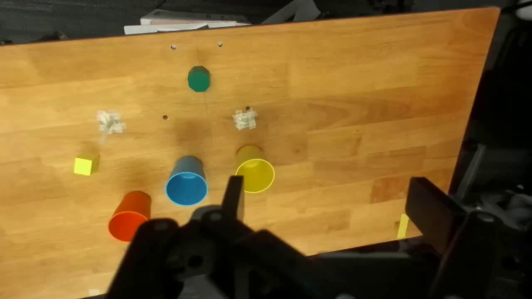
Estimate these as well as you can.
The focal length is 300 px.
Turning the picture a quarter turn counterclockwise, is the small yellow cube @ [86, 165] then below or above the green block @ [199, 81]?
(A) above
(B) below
(B)

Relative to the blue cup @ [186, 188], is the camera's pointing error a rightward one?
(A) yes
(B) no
(A)

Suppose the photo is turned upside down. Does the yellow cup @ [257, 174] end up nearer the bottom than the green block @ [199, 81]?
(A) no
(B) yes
(A)

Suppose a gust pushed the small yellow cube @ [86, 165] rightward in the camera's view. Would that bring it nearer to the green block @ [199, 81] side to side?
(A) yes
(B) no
(A)

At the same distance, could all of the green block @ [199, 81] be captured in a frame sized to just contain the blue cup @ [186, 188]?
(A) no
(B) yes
(B)

